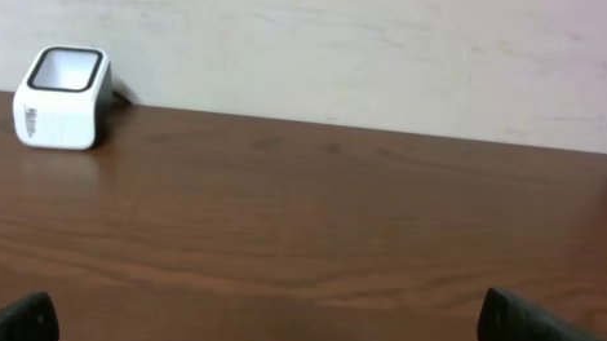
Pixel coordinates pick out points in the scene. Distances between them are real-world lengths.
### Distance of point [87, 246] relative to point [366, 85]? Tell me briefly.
Around 41.4 cm.

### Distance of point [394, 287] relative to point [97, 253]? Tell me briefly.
Around 24.2 cm.

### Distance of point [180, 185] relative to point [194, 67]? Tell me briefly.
Around 21.1 cm.

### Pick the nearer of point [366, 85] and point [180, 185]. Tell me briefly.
The closer one is point [180, 185].

